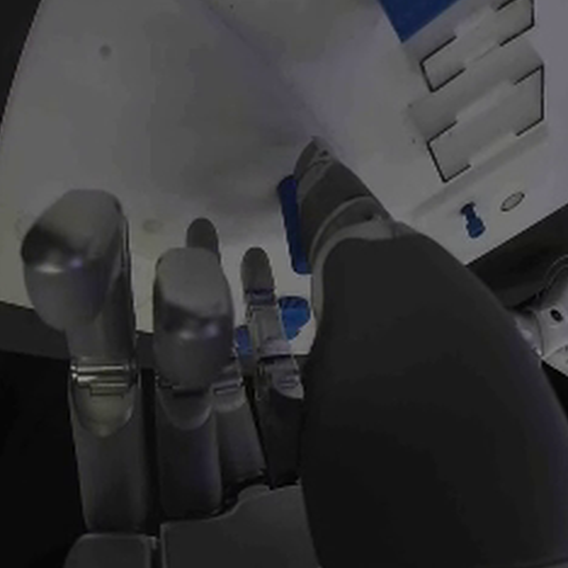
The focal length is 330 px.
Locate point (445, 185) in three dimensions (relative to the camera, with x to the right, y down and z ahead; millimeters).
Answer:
(110, -55, 204)

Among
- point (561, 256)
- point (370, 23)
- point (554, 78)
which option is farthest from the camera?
point (561, 256)

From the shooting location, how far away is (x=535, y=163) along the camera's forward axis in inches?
7.49

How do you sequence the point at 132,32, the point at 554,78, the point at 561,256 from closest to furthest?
the point at 132,32, the point at 554,78, the point at 561,256

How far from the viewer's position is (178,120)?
0.381 ft

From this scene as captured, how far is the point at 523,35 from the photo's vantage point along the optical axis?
101 millimetres

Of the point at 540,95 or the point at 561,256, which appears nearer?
the point at 540,95

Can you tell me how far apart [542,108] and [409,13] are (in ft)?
0.361

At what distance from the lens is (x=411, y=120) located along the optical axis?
0.152 meters

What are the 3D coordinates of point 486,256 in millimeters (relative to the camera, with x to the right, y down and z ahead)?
(224, -26, 317)

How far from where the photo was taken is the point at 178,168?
135 mm

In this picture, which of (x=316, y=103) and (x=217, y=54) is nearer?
(x=217, y=54)

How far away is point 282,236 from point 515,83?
14.4 centimetres

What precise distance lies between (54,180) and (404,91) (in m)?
0.157

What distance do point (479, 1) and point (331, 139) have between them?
8.4cm

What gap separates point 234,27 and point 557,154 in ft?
0.792

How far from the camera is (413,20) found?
0.264ft

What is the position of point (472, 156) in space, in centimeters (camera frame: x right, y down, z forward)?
(10.3, -5.8, 15.6)

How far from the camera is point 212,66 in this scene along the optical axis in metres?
0.104

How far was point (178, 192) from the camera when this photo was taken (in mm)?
146

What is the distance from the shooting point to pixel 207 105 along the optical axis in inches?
4.54

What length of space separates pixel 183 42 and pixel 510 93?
144 millimetres

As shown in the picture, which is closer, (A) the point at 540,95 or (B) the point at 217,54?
(B) the point at 217,54
